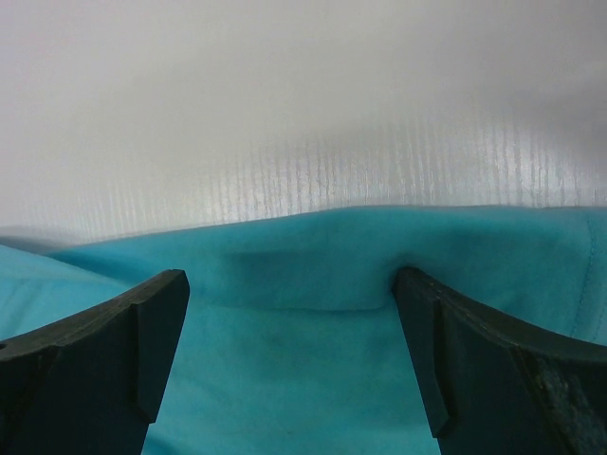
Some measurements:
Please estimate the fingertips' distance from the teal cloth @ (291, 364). roughly 0.053 meters
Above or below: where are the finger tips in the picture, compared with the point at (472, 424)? above
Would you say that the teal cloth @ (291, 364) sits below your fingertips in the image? yes
